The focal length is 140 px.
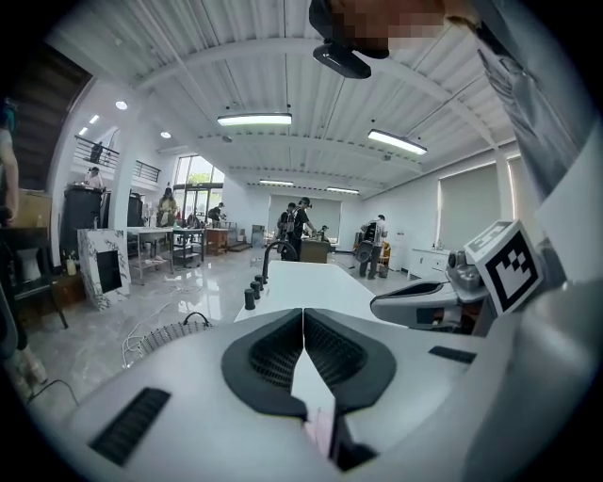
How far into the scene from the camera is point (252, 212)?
15.670 ft

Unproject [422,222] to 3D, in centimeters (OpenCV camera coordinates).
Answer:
(317.6, -46.6, 306.9)

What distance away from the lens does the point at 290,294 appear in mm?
812

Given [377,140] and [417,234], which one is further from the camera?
[417,234]

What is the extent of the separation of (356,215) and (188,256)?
5667mm

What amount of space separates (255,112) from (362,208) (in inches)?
191.63

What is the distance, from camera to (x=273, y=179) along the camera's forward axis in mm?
4488

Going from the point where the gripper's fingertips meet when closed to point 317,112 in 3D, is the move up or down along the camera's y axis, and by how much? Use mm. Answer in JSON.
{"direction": "up", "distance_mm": 2138}

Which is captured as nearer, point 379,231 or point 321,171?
point 379,231

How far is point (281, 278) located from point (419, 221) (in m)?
4.010

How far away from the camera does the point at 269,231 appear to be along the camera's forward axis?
4912mm

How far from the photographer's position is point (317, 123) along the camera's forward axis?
2.133 m

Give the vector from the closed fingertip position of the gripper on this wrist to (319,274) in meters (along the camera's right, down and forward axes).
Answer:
(0.154, 0.251, 1.131)

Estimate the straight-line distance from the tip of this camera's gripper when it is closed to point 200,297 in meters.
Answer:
2.009

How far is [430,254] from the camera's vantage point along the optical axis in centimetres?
235.0

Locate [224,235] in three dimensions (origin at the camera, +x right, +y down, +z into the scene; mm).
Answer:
(-2403, -141, 4131)

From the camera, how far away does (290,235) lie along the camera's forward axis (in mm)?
2822

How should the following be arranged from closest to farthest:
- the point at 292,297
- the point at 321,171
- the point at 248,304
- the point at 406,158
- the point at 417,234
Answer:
the point at 248,304
the point at 292,297
the point at 406,158
the point at 417,234
the point at 321,171

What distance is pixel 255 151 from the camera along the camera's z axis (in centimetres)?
320.1

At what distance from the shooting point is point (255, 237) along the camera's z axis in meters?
5.003

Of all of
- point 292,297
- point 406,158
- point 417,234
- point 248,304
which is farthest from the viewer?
point 417,234

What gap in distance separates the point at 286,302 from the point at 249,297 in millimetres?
222

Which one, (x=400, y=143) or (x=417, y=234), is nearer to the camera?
(x=400, y=143)

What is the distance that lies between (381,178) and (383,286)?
350.0 cm

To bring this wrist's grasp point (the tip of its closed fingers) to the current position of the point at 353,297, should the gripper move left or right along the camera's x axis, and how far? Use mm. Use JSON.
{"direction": "right", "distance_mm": 316}

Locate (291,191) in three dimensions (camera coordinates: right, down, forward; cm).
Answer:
(-34.6, -168.3, 474.0)

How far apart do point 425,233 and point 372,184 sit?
244.2 cm
